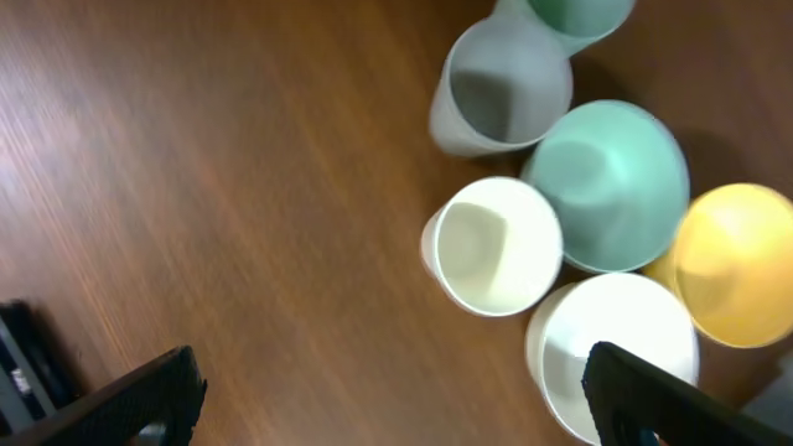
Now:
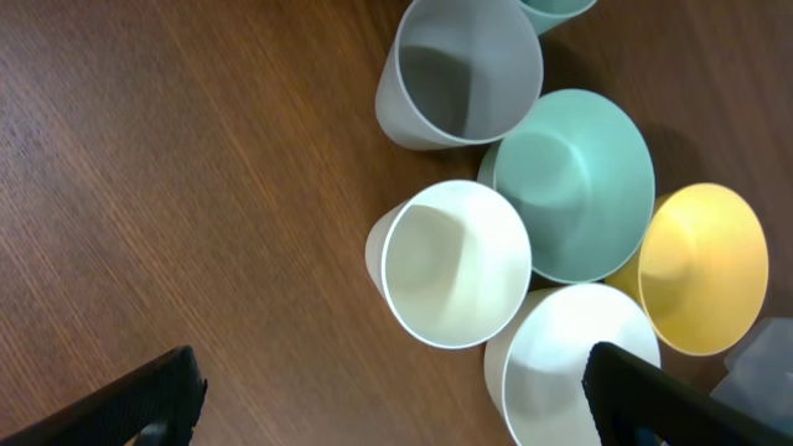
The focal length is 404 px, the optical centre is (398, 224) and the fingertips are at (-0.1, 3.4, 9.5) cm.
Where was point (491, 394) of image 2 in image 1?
[531, 371]
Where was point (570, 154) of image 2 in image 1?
[606, 159]
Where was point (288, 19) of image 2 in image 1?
[359, 54]
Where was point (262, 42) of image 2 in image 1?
[339, 73]
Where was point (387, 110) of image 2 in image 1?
[439, 124]
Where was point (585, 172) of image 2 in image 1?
[620, 175]
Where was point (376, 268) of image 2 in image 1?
[430, 256]
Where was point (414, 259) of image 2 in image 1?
[463, 247]
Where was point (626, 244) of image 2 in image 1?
[659, 238]
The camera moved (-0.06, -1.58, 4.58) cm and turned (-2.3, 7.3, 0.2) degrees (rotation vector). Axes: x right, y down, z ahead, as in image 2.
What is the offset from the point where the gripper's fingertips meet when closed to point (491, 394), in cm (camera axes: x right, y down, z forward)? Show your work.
Match in image 1: (531, 371)
Lens distortion: small
With the camera's turn undone = (531, 371) rotated by (2.3, -7.3, -0.2) degrees = (475, 348)
Parallax in y = 348 - 394 = -46 px
Pixels from centre = 348 - 224 = 124 px
Depth = (focal length * move down - pixels from centre * move ahead) / parallax = (404 * (-1.58) - 124 * 4.58) / (-46) = (-638.32 - 567.92) / (-46) = -1206.24 / (-46) = 26.2 cm
Right of the camera = (x - centre x) * depth / focal length = (491 - 398) * 26.2 / 404 = 6.0 cm
Down from the camera = (y - centre y) * depth / focal length = (394 - 224) * 26.2 / 404 = 11.0 cm
From the fingertips = (right, down, depth) - fingertips = (6.0, 11.0, 26.2) - (-0.1, 3.4, 9.5) = (6.1, 7.6, 16.7) cm
If I closed now, would that point be between the fingertips? no
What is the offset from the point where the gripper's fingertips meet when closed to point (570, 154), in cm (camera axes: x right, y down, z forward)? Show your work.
Match in image 1: (606, 159)
Lens distortion: small
With the camera's turn undone = (606, 159) rotated by (2.3, -7.3, -0.2) degrees = (546, 146)
Parallax in x = 546 - 570 = -24 px
Pixels from centre = 546 - 398 = 148 px
Depth = (focal length * move right - pixels from centre * move ahead) / parallax = (404 * (-0.06) - 148 * 4.58) / (-24) = (-24.24 - 677.84) / (-24) = -702.08 / (-24) = 29.3 cm
Right of the camera: about 12.6 cm
Down from the camera: about -5.1 cm
From the fingertips = (right, down, depth) - fingertips = (12.6, -5.1, 29.3) - (-0.1, 3.4, 9.5) = (12.7, -8.5, 19.8) cm
If I closed now, would that point be between the fingertips? no
